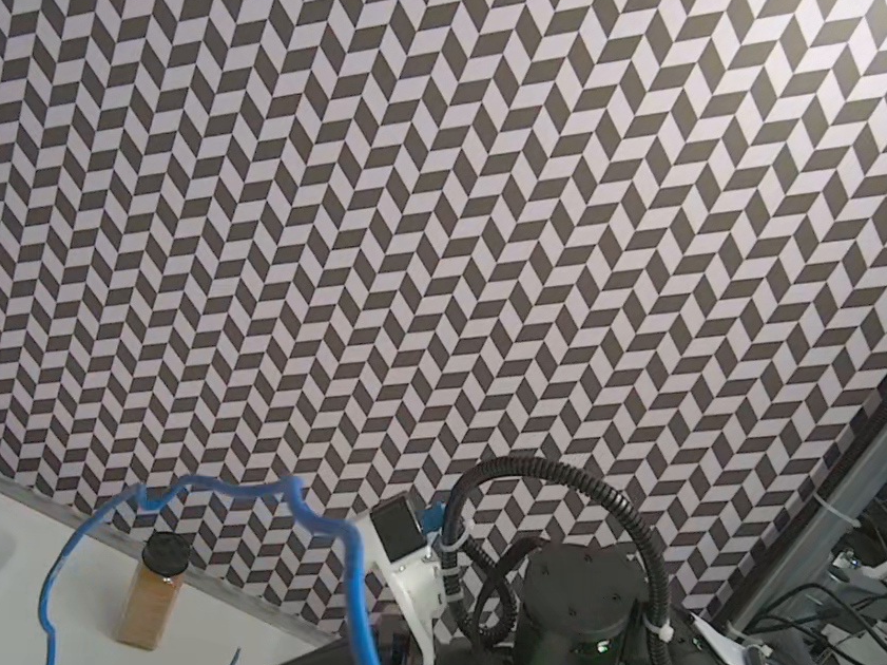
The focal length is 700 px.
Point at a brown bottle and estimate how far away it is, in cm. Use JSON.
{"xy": [167, 551], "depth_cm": 65.3}
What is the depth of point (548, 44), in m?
0.60
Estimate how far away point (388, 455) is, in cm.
76.5
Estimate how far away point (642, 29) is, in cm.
58.9
